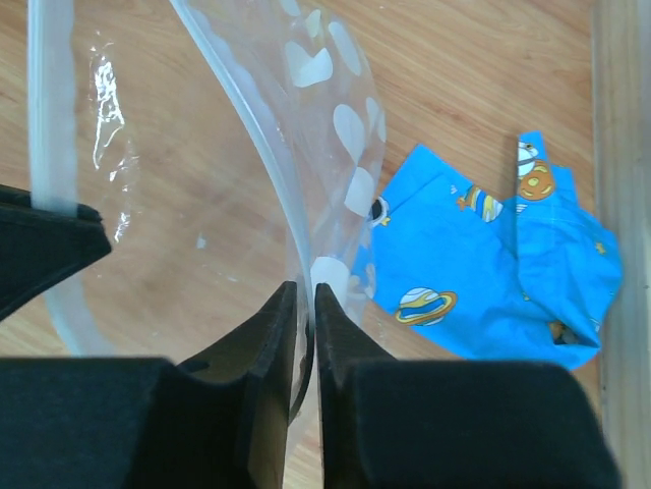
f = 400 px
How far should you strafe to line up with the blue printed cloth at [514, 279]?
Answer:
Right by 17.3cm.
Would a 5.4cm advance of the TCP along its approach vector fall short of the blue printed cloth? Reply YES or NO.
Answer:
YES.
